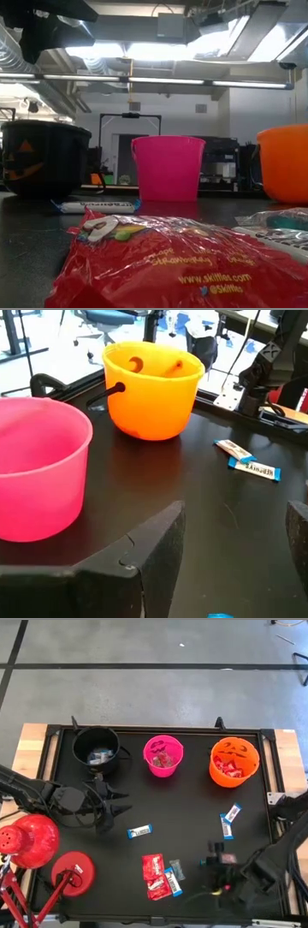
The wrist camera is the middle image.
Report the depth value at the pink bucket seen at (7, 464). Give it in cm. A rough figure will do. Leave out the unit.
39
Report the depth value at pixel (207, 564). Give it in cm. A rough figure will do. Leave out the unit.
33
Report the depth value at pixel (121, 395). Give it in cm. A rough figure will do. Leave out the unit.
45
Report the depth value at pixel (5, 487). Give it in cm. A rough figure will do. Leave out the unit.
27
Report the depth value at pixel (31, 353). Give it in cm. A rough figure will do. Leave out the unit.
295
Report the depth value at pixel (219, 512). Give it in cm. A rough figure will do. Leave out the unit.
40
